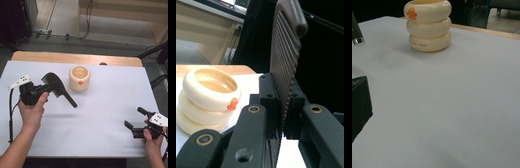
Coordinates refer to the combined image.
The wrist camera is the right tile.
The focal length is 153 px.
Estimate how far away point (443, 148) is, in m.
0.157
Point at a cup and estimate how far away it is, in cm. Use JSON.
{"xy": [428, 24], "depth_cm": 31.1}
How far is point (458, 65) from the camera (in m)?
0.293
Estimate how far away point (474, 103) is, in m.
0.207
